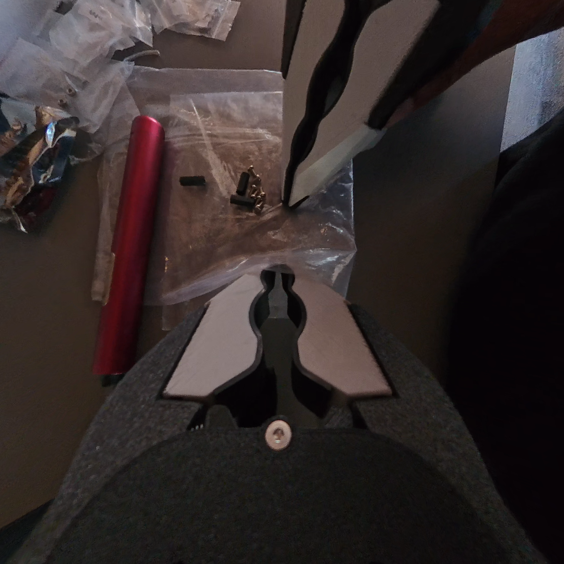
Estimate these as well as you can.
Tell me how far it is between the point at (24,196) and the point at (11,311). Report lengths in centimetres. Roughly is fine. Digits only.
7
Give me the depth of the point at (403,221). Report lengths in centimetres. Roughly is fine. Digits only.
16
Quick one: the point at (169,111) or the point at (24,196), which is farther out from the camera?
point at (169,111)
